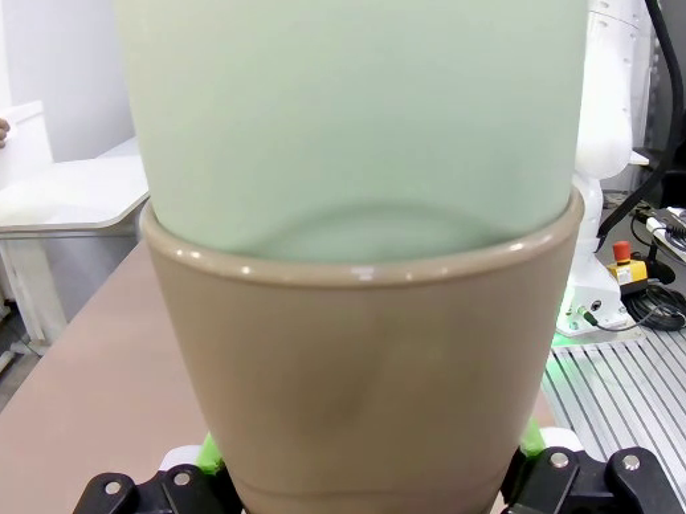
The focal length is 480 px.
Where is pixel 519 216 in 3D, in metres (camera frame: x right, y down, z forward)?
(0.026, -0.006, 0.068)

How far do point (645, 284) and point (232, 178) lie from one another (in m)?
1.023

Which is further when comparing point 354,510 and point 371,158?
point 354,510

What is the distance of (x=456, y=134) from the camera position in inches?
2.37

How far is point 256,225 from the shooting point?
2.58 inches

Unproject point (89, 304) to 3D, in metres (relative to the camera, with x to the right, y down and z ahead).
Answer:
(-0.374, 0.071, 0.641)

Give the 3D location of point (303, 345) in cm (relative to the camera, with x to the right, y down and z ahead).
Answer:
(-0.6, 1.3, 6.8)

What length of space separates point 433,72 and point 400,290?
0.029m

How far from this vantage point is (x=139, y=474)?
38.0cm

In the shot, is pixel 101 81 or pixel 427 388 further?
pixel 101 81

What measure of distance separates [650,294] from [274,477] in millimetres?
1021

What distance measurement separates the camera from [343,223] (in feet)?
0.210

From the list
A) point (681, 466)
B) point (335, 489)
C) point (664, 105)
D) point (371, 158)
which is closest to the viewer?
point (371, 158)

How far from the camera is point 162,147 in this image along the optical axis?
0.219 ft

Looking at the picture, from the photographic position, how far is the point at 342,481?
8.2cm

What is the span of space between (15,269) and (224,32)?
7.313 feet

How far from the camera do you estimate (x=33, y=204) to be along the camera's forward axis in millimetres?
1117

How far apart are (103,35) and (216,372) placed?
263.7 centimetres

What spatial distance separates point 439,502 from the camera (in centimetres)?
8.8

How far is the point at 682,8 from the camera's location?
2.577 metres

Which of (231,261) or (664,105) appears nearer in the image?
(231,261)

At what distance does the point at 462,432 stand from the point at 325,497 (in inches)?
1.16

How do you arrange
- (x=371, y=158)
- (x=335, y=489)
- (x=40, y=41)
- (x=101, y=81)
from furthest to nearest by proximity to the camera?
(x=101, y=81) → (x=40, y=41) → (x=335, y=489) → (x=371, y=158)
